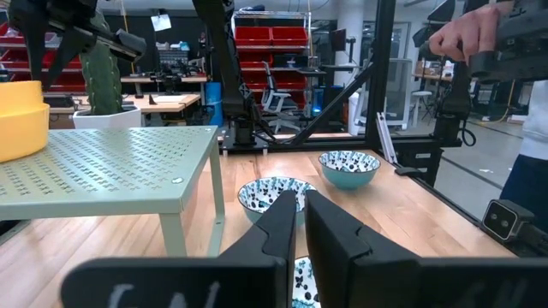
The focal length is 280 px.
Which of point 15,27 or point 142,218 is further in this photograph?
point 142,218

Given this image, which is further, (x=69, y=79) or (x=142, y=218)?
(x=69, y=79)

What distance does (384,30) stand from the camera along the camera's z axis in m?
0.722

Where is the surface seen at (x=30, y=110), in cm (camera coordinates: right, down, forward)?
(-25.2, -4.7, 28.1)

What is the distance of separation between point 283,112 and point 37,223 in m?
3.383

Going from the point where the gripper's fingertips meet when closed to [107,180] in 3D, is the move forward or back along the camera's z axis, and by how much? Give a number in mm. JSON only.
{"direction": "forward", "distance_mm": 120}

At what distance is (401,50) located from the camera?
14.500ft

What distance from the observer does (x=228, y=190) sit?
55.3cm

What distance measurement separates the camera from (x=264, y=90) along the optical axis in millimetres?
4386

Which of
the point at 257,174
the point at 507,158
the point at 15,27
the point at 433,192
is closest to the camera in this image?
the point at 15,27

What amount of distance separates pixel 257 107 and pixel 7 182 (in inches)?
22.04

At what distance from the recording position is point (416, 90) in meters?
3.759

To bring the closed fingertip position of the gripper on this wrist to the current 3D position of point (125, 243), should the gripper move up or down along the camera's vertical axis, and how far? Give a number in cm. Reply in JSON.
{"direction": "down", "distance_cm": 10.5}

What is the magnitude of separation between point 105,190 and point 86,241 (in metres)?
0.254

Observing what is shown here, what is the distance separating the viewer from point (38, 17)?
0.294 metres

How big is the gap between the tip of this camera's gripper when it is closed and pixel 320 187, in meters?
0.461

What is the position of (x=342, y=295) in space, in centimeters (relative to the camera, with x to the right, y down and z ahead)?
(1.6, 3.4, 6.7)

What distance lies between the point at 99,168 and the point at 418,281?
288 millimetres

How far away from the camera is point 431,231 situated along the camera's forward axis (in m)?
0.420

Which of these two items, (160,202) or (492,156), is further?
(492,156)

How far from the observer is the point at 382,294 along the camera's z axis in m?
0.047

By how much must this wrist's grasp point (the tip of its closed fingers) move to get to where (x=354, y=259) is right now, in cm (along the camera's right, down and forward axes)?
(0.7, 0.3, -5.0)

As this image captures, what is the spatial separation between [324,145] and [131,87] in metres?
3.520

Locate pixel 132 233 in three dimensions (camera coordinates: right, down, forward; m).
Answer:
(-0.217, 0.117, 0.415)

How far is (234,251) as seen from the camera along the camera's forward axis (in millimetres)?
61

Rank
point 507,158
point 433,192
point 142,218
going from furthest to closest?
1. point 507,158
2. point 433,192
3. point 142,218

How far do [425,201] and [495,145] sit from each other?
341.8 centimetres
